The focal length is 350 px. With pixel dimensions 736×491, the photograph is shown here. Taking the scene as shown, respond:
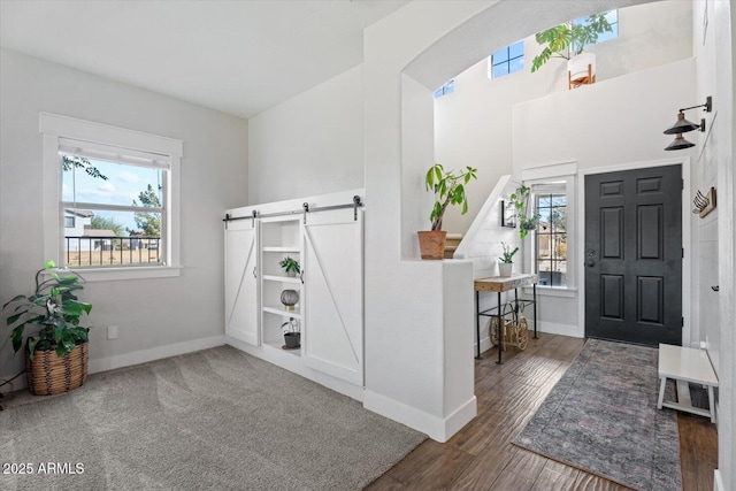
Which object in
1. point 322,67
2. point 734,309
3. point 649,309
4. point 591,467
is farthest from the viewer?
point 649,309

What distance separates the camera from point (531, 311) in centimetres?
491

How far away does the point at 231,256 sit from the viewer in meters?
4.23

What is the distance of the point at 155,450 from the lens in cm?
210

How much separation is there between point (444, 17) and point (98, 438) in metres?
3.42

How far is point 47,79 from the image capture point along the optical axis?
3.20 m

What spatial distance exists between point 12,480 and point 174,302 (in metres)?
2.21

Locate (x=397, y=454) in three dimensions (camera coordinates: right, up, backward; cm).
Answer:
(17, -121, -203)

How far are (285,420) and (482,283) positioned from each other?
89.8 inches

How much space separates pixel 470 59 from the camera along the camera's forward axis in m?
2.46

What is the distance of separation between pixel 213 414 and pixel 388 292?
1543 mm

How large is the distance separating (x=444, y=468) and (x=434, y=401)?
373 millimetres

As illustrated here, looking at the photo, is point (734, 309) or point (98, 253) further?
point (98, 253)

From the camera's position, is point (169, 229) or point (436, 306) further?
point (169, 229)

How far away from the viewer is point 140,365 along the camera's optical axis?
362 cm

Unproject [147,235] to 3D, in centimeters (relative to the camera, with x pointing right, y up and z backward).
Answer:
(-245, 12, -393)

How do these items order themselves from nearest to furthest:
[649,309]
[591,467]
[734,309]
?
[734,309], [591,467], [649,309]

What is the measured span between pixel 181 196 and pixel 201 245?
0.61 meters

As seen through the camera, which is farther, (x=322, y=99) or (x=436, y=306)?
(x=322, y=99)

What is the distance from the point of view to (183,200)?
160 inches

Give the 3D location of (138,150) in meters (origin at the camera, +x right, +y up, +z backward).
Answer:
(-2.43, 1.01, -3.73)

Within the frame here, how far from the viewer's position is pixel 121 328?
358cm

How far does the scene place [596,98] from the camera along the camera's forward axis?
444 cm
